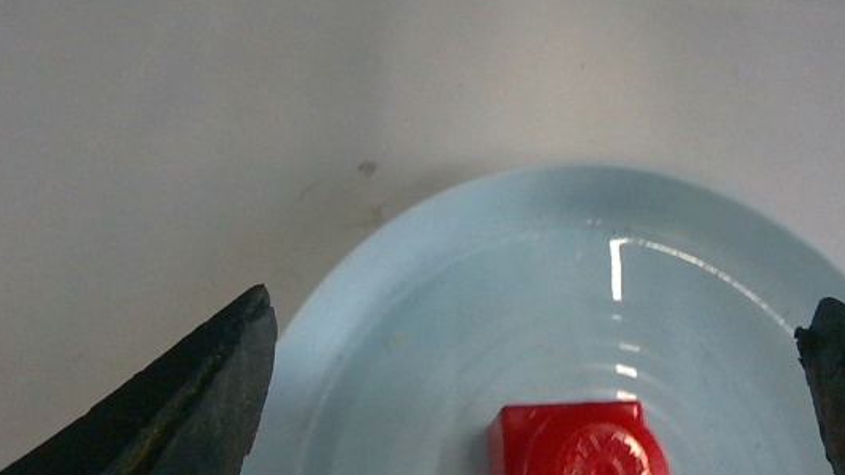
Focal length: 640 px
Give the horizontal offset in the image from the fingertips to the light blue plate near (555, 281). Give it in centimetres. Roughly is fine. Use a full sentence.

The off-center distance of the light blue plate near (555, 281) from the gripper centerline is 1 cm right.

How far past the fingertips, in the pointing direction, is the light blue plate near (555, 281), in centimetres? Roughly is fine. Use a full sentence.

The approach depth from the fingertips to the light blue plate near (555, 281) is about 7 cm.

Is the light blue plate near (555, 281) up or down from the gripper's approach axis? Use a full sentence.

In the end effector's frame, pointing straight at the light blue plate near (555, 281) requires the gripper to move down.

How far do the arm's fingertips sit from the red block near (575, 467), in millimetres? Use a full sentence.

From the fingertips, the distance to the red block near (575, 467) comes to 43 mm.

